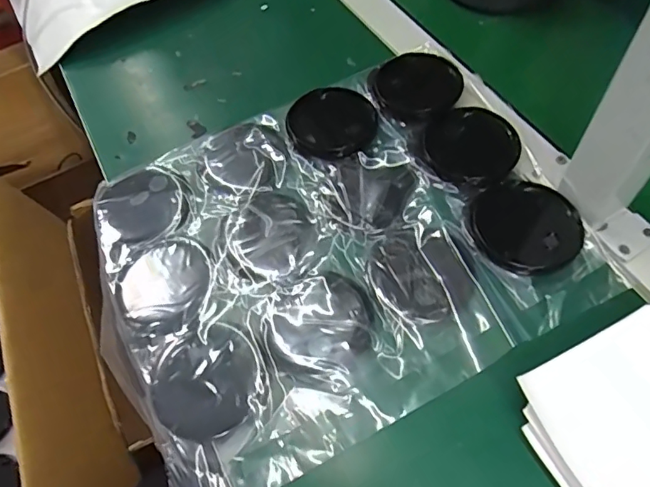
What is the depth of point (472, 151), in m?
0.40
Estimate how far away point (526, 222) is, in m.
0.35
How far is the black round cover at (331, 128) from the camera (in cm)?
43.1
